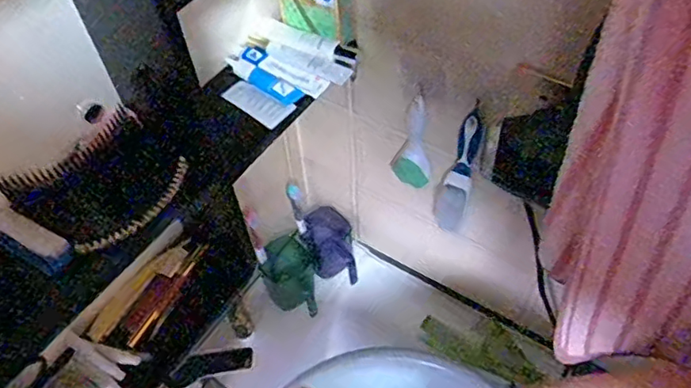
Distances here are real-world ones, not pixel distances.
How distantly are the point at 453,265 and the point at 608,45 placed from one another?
1.954 ft

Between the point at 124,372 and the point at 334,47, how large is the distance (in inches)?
16.12

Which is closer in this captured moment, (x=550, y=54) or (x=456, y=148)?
(x=550, y=54)

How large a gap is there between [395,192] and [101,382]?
0.450m

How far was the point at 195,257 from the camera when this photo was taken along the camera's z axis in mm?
671

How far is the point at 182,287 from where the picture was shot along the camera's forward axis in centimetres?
66.3

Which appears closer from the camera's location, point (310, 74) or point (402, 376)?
point (310, 74)

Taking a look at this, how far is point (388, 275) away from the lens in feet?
3.174

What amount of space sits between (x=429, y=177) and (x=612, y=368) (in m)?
0.321

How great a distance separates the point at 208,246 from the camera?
0.676 metres

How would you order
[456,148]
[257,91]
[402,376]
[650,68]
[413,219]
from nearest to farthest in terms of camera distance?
[650,68] → [257,91] → [456,148] → [402,376] → [413,219]

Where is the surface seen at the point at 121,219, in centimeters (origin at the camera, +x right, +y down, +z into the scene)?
(-19.9, 2.3, 50.6)

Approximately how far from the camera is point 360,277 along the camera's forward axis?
976 millimetres

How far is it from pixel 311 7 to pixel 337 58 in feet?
0.209

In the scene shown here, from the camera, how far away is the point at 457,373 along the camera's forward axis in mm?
747

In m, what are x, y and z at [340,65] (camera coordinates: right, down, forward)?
(-0.006, -0.139, 0.615)

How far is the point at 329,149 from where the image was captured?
0.852 m

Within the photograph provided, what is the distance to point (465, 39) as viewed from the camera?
1.832 ft

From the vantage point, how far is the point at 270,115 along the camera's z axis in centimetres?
58.5

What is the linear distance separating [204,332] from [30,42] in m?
0.360

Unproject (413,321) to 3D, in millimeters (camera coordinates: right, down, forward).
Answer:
(112, 211, 944)

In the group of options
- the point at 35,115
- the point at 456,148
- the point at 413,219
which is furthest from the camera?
the point at 413,219

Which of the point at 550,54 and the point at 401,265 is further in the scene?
the point at 401,265
